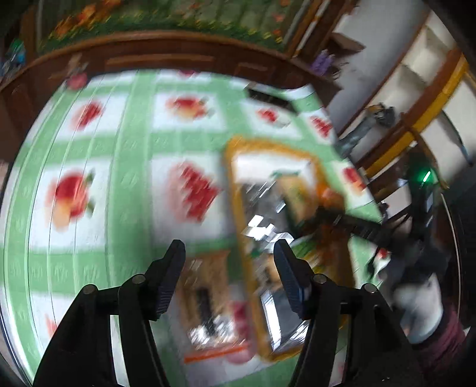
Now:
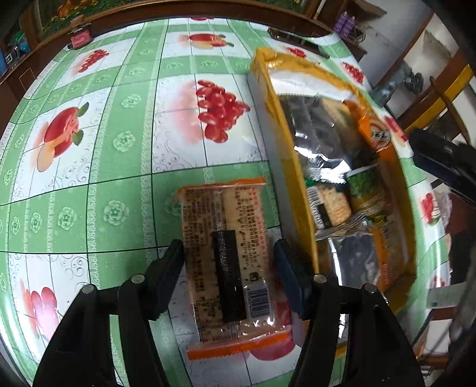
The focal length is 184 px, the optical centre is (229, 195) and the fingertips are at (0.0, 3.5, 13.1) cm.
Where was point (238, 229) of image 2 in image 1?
[211, 286]
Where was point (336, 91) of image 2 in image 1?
[294, 163]
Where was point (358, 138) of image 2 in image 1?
[306, 209]
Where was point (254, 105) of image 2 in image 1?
[227, 184]
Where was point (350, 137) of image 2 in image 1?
[299, 209]
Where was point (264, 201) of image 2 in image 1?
[229, 264]
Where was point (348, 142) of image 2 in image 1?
[296, 215]
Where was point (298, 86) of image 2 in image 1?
[261, 166]
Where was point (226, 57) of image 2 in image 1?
[205, 134]
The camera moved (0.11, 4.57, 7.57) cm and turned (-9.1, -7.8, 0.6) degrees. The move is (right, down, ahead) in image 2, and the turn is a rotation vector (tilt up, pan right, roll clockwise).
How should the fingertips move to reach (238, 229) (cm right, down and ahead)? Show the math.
In image 1: (211, 286)
Lens distortion: too large to triangulate
Estimated depth ≈ 11.1 cm
Right of the camera = (x - centre x) * depth / focal length = (238 - 229) * 11.1 / 184 = 0.5 cm
Down from the camera = (y - centre y) * depth / focal length = (229 - 195) * 11.1 / 184 = 2.1 cm
Offset = (right, down, depth) - fingertips = (0.5, 2.1, 11.1) - (0.0, 3.5, 13.1) = (0.5, -1.4, -2.0) cm
Would the fingertips close on that exact spot? no
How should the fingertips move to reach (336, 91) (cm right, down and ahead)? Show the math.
In image 1: (294, 163)
Lens distortion: too large to triangulate
Estimated depth ≈ 21.0 cm
Right of the camera ≈ 16.2 cm
Down from the camera ≈ -15.7 cm
Offset = (right, down, depth) - fingertips = (16.2, -15.7, 21.0) - (0.0, 3.5, 13.1) = (16.2, -19.2, 7.9) cm
Would the fingertips close on that exact spot? no
